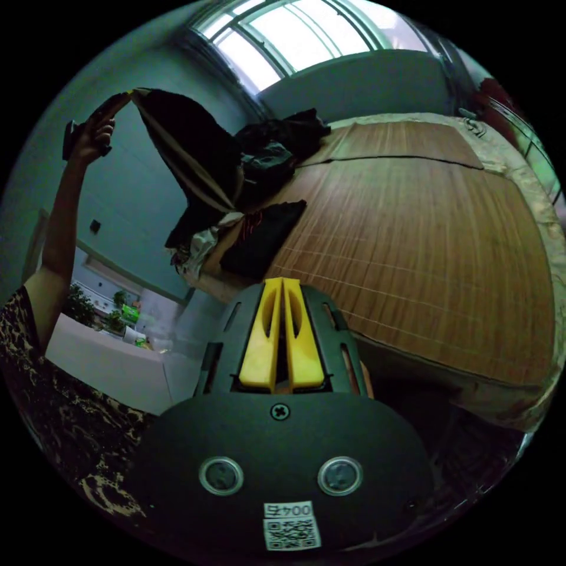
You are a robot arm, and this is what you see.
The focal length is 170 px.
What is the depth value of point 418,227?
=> 0.346 m
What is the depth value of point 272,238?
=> 0.573 m
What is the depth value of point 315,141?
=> 0.835 m
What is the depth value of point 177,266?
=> 1.038 m
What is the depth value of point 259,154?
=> 0.775 m
